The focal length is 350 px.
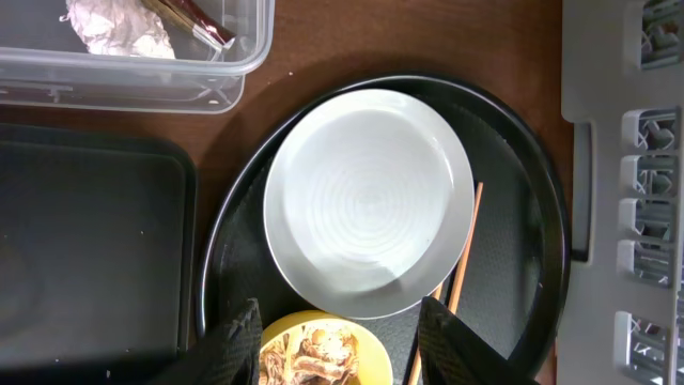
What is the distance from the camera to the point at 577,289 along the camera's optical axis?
0.37 meters

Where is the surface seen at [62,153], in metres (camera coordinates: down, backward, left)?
(-0.026, -0.226, 0.185)

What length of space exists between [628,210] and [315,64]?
1.047 ft

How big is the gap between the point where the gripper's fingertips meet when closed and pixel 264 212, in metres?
0.17

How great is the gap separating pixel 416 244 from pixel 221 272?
0.557 feet

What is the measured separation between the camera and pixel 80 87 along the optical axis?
0.22m

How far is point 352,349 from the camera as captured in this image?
0.29 meters

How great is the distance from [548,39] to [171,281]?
427mm

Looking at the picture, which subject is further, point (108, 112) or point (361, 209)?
point (361, 209)

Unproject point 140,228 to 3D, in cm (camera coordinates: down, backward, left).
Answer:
(2.5, -24.5, 14.4)

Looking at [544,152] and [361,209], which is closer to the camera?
[361,209]

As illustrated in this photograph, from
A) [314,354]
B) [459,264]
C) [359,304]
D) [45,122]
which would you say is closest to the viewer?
[45,122]

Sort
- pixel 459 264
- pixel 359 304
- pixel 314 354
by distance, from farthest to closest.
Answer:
pixel 459 264
pixel 359 304
pixel 314 354

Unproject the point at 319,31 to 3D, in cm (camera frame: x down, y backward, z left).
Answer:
(-13.2, -28.1, 1.9)

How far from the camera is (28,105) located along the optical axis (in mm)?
219

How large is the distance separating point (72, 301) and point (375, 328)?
23.4 cm

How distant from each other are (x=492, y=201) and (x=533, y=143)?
6.9 centimetres

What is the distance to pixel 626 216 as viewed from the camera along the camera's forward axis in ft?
1.07

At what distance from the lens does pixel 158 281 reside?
0.826 ft

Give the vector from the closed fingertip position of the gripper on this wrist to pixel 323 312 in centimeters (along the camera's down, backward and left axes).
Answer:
(6.2, -18.3, 1.5)

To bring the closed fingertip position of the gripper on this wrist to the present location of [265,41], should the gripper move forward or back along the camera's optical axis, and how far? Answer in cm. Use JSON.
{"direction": "forward", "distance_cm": 6.9}

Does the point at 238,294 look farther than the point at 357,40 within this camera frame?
No

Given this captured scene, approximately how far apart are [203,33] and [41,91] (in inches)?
4.26

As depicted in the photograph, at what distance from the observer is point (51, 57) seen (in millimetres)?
140

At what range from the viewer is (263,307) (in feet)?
0.91

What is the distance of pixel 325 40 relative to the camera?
28.3 cm

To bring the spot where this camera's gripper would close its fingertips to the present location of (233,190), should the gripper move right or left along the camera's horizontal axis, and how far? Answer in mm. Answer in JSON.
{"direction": "left", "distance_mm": 78}
